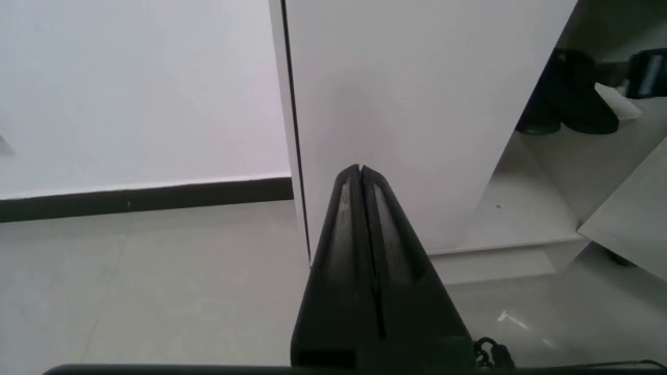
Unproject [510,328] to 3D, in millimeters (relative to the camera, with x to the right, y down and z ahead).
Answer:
(365, 279, 682)

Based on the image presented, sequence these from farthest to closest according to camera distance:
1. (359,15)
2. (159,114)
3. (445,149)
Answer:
1. (159,114)
2. (445,149)
3. (359,15)

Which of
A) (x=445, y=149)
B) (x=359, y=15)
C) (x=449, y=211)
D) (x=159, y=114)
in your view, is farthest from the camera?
(x=159, y=114)

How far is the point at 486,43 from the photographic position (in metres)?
0.32

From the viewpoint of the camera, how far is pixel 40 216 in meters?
0.80

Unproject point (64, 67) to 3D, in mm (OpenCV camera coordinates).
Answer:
(-461, -216, 580)

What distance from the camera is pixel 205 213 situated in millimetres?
826

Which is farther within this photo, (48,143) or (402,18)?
(48,143)

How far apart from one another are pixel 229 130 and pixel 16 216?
0.57 m

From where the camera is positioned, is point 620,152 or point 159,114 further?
point 159,114

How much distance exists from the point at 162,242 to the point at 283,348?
37.6cm

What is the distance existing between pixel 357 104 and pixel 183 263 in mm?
585

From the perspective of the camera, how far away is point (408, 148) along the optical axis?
1.340 ft

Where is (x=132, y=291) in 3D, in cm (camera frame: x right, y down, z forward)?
(-41.8, 21.0, 71.1)

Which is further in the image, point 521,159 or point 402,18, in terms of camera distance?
point 521,159

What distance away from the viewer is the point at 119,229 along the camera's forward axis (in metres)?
0.80

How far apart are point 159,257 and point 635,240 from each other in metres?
0.92

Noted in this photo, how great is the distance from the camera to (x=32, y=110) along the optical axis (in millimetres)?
629

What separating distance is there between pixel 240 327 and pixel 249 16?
570 millimetres

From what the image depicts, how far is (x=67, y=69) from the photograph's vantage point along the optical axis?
58.3cm

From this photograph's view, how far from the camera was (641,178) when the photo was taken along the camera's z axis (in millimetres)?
509

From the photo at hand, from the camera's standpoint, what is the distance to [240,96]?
0.65 metres

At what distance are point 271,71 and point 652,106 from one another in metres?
0.60
